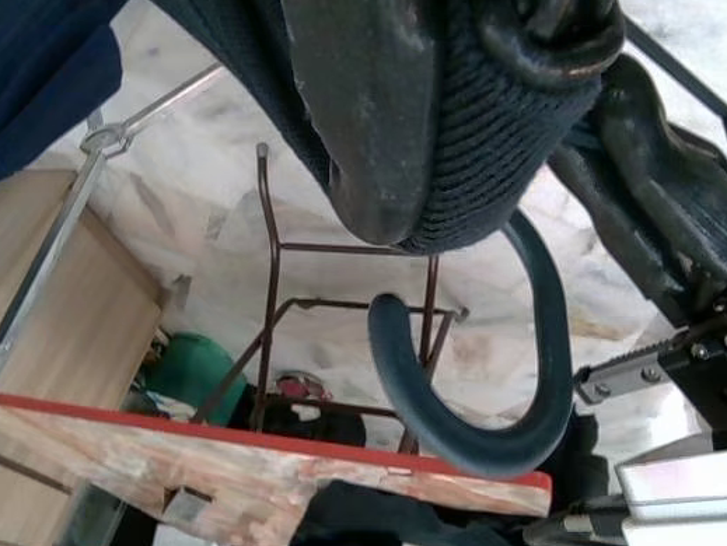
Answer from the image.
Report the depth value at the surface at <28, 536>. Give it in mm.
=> 1301mm
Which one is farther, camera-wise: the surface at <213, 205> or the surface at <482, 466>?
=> The surface at <213, 205>
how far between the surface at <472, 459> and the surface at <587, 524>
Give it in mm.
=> 100mm
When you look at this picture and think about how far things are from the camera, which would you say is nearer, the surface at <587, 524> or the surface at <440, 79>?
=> The surface at <440, 79>
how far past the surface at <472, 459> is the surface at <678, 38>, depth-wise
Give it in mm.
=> 737mm
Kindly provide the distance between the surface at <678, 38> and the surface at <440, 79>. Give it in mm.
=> 955mm
